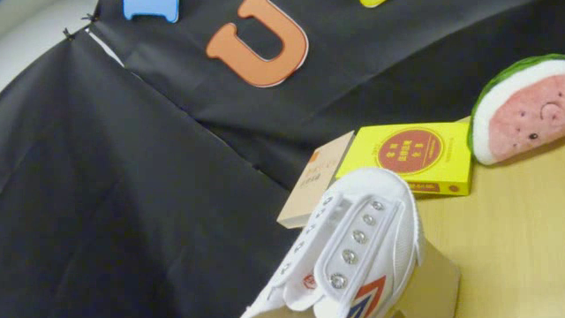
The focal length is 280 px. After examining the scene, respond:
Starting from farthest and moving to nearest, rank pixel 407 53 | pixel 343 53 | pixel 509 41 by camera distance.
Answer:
pixel 343 53
pixel 407 53
pixel 509 41

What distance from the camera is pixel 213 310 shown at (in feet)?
2.964

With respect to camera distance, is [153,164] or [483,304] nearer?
[483,304]

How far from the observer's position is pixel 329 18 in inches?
26.83

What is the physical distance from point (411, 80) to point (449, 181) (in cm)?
40.6

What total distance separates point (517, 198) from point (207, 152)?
1028 mm

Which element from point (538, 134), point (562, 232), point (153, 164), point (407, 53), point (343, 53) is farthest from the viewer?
point (153, 164)

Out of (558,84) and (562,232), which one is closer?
(562,232)

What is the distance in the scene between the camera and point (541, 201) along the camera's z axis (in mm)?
278

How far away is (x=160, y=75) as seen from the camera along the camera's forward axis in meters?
1.076

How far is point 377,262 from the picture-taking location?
0.137 metres

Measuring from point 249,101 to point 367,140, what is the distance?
51.8 centimetres

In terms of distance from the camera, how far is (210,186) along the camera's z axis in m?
1.073

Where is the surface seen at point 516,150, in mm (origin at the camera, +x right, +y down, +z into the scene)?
(376, -34, 353)

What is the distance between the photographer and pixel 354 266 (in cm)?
13.4

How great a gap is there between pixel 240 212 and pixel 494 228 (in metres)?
0.908

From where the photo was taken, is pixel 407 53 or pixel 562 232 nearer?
pixel 562 232

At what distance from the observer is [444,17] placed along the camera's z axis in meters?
0.528

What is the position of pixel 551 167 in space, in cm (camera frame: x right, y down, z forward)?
(41.3, -0.7, 29.8)

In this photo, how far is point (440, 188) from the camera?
440mm

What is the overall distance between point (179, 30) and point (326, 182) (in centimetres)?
84.9

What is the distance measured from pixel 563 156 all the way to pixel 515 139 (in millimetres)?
96

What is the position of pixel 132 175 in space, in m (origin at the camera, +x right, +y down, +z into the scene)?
(-0.574, 0.044, 0.970)
